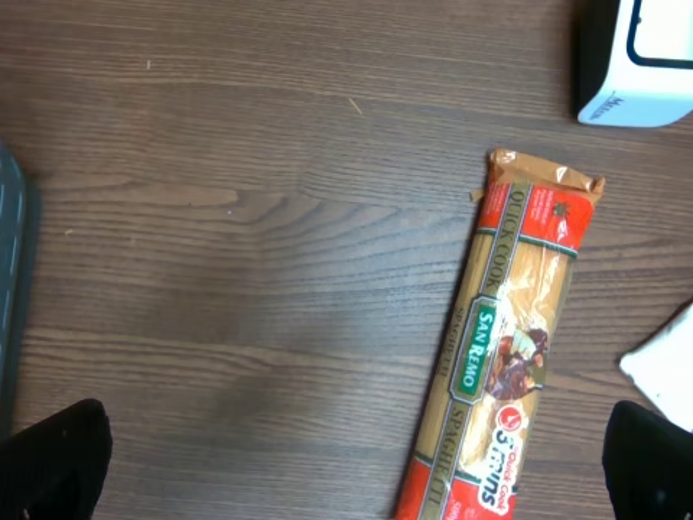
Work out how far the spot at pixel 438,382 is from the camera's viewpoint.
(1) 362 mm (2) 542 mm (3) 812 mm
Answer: (1)
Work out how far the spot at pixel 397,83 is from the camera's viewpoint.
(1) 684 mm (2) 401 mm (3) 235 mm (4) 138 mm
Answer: (2)
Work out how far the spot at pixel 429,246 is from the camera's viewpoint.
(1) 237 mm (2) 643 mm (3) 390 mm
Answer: (3)
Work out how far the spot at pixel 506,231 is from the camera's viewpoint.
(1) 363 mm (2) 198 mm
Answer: (1)
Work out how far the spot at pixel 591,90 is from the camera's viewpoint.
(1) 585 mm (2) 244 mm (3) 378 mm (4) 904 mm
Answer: (3)
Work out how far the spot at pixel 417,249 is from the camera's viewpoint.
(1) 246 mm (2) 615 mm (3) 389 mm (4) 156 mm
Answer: (3)
